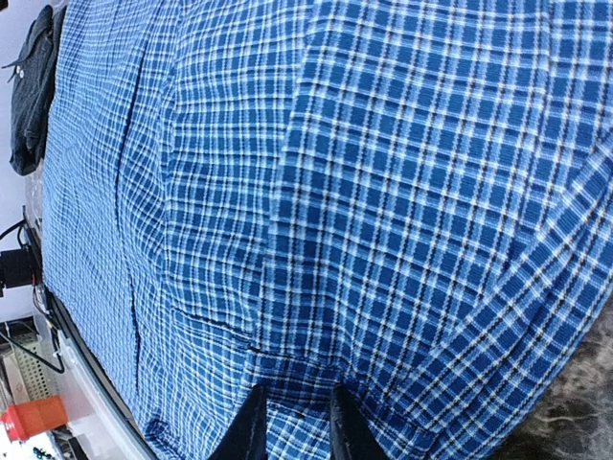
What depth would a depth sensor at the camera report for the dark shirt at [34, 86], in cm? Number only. 30.3
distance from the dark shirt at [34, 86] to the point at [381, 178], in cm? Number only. 46.3
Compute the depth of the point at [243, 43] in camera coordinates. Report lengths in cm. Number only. 10.1
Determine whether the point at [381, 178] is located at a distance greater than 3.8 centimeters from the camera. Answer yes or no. Yes.
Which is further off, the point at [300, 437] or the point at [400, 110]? point at [300, 437]
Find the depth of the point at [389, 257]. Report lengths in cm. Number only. 8.1
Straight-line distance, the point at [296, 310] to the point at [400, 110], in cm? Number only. 6.4
